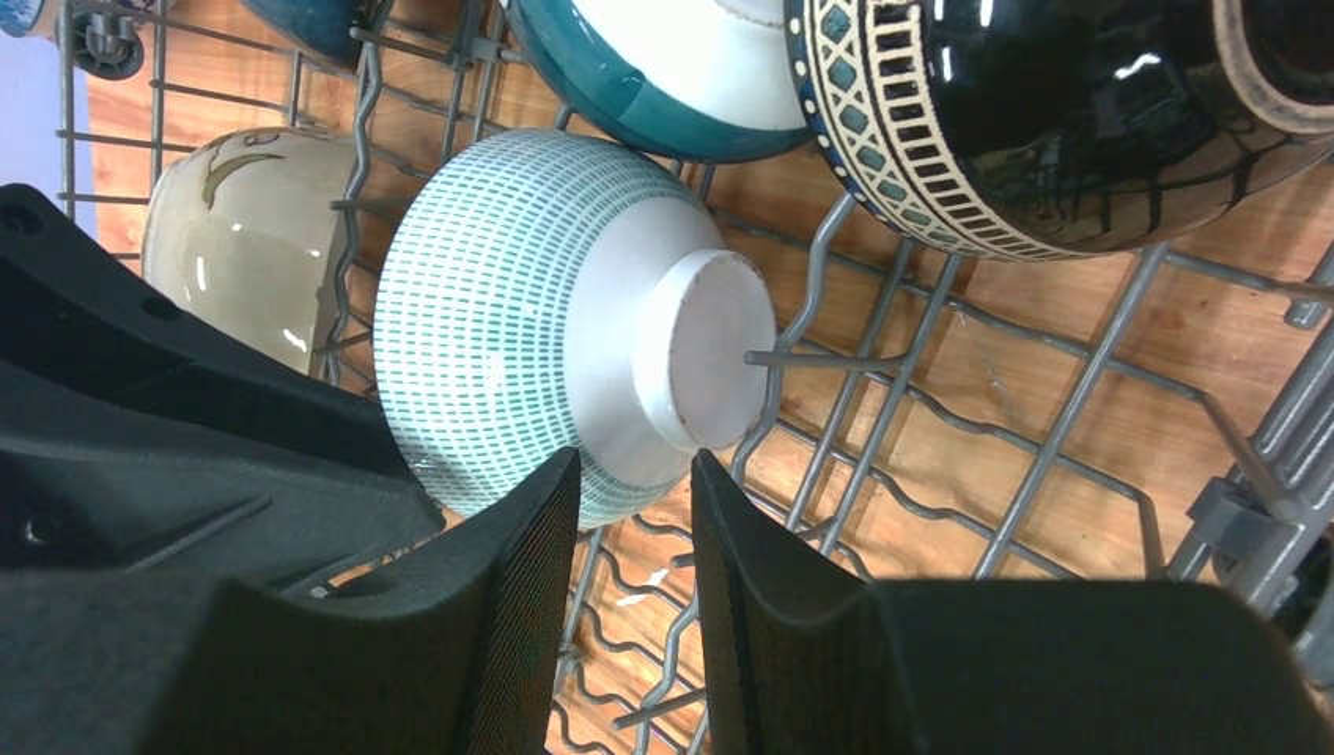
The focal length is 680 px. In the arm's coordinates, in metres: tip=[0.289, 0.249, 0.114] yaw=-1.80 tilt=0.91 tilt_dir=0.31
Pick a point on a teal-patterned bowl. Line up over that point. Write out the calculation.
Teal-patterned bowl: at (576, 315)
Where the gripper would land: (660, 453)
Gap right in the picture ≈ -0.010 m
Gap up in the picture ≈ 0.033 m
Picture right, in the arm's axes = (cos(yaw), sin(yaw)) = (cos(-1.80), sin(-1.80)) = (-0.227, -0.974)
Picture up, in the arm's axes = (-sin(yaw), cos(yaw)) = (0.974, -0.227)
Move = gap right · picture right + gap up · picture up = -0.010 · (-0.227, -0.974) + 0.033 · (0.974, -0.227) = (0.034, 0.002) m
Goal = tip + move = (0.289, 0.249) + (0.034, 0.002) = (0.323, 0.251) m
Length of the move = √(0.034² + 0.002²) = 0.034 m
Lined up to begin with (within 0.02 m)? 0.034 ≥ 0.02, so no
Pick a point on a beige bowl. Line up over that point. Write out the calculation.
Beige bowl: at (243, 232)
Where the gripper would land: (660, 453)
Gap right in the picture ≈ -0.172 m
Gap up in the picture ≈ 0.059 m
Picture right, in the arm's axes = (cos(yaw), sin(yaw)) = (cos(-1.80), sin(-1.80)) = (-0.227, -0.974)
Picture up, in the arm's axes = (-sin(yaw), cos(yaw)) = (0.974, -0.227)
Move = gap right · picture right + gap up · picture up = -0.172 · (-0.227, -0.974) + 0.059 · (0.974, -0.227) = (0.097, 0.154) m
Goal = tip + move = (0.289, 0.249) + (0.097, 0.154) = (0.386, 0.403) m
Length of the move = √(0.097² + 0.154²) = 0.182 m
Lined up to begin with (within 0.02 m)? 0.182 ≥ 0.02, so no
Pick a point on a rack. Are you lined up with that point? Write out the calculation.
Rack: at (1262, 515)
Where the gripper would land: (660, 453)
Gap right in the picture ≈ 0.107 m
Gap up in the picture ≈ 0.005 m, ignoring height (the point only appears below the landing spot because of the viewpoint)
Picture right, in the arm's axes = (cos(yaw), sin(yaw)) = (cos(-1.80), sin(-1.80)) = (-0.227, -0.974)
Picture up, in the arm's axes = (-sin(yaw), cos(yaw)) = (0.974, -0.227)
Move = gap right · picture right + gap up · picture up = 0.107 · (-0.227, -0.974) + 0.005 · (0.974, -0.227) = (-0.019, -0.105) m
Goal = tip + move = (0.289, 0.249) + (-0.019, -0.105) = (0.270, 0.144) m
Length of the move = √((-0.019)² + (-0.105)²) = 0.107 m
Lined up (within 0.02 m)? 0.107 ≥ 0.02, so no
